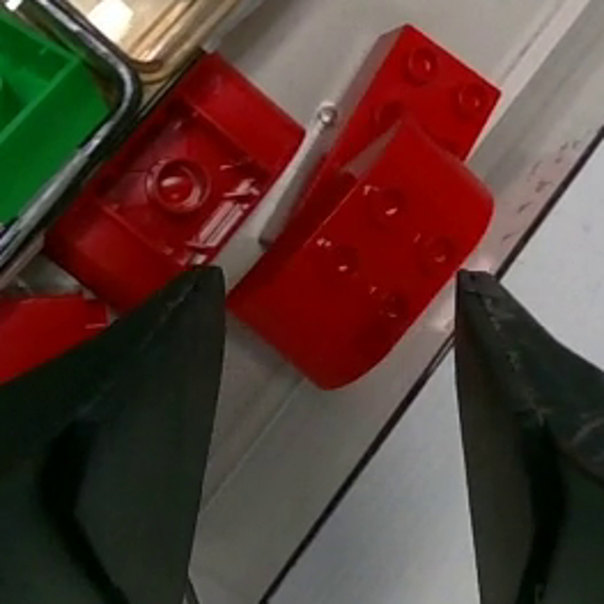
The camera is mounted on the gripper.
1. Please check if the red lego @ 389,226's width goes beyond 2cm. Answer in JSON.
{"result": true}
2. Could you tell me how long the red lego @ 389,226 is in the real world, in centimeters? Answer in JSON.
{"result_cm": 5.7}
3. what is distance of the red lego @ 389,226 to the camera
(Unit: centimeters) Answer in JSON.
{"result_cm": 19.8}
